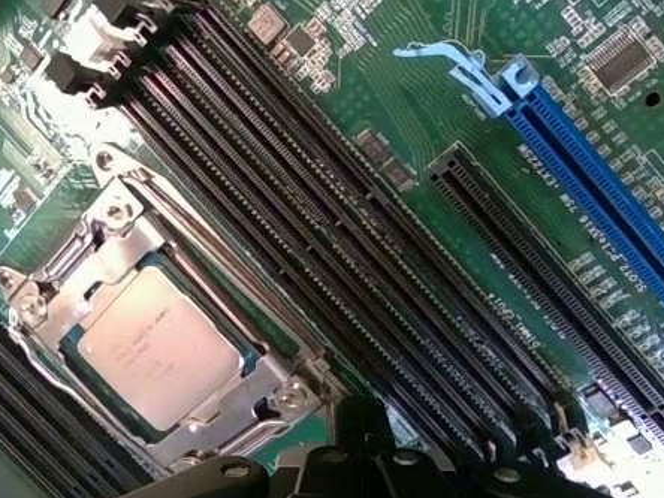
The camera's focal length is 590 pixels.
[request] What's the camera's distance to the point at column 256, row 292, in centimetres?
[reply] Around 16.0 cm.
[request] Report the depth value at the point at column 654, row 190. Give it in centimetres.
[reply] About 13.2 cm.
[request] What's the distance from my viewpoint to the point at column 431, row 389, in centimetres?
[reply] Depth: 15.5 cm.
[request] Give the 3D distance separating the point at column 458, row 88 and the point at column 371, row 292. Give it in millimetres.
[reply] Around 53 mm.
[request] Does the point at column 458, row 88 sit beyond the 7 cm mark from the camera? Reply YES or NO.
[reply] YES
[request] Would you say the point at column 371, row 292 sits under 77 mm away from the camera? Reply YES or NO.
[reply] NO
